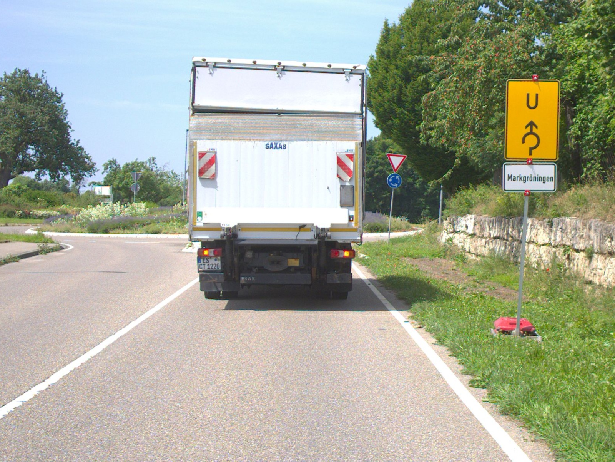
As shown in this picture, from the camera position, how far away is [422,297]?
21.9 m

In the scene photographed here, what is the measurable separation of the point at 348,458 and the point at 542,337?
730cm

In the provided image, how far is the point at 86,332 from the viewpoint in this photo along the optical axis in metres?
16.0

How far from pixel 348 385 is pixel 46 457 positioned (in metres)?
3.87

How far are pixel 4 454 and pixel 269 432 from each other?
6.12ft

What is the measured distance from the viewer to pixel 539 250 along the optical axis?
27.2 meters

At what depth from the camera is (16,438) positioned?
29.1 ft

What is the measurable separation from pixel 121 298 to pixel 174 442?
13.2 metres

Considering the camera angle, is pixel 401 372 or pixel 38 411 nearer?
pixel 38 411

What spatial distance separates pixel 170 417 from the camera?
980cm

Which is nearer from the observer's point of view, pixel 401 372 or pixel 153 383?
pixel 153 383

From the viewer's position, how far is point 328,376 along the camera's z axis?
1218 cm

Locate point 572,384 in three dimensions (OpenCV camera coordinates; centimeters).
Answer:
(211, 122, 1048)

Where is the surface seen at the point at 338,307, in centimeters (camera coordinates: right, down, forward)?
(48, 118, 2041)

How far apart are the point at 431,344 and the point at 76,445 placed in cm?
699

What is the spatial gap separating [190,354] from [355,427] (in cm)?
477

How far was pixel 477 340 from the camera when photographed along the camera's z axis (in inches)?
565

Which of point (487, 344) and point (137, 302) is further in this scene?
point (137, 302)

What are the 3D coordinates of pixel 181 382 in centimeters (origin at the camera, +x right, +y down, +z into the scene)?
(-111, 133, 1164)

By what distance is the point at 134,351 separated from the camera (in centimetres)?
1408

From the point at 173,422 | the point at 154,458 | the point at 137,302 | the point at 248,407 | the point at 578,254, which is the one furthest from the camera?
the point at 578,254

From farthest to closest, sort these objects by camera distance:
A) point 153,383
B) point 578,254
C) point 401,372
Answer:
point 578,254
point 401,372
point 153,383

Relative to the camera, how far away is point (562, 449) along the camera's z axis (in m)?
8.46
